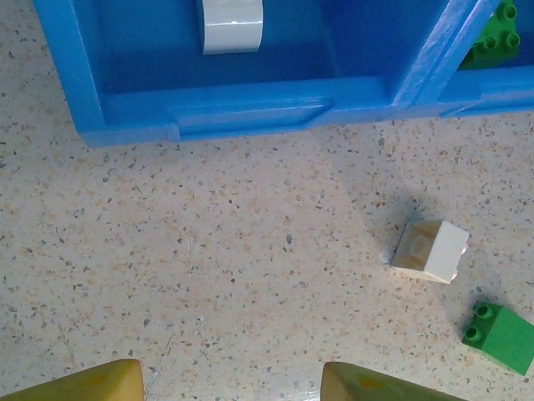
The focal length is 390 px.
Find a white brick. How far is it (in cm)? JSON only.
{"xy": [431, 250], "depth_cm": 21.4}
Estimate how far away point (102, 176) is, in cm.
21.2
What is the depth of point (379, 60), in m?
0.185
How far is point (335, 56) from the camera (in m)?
0.223
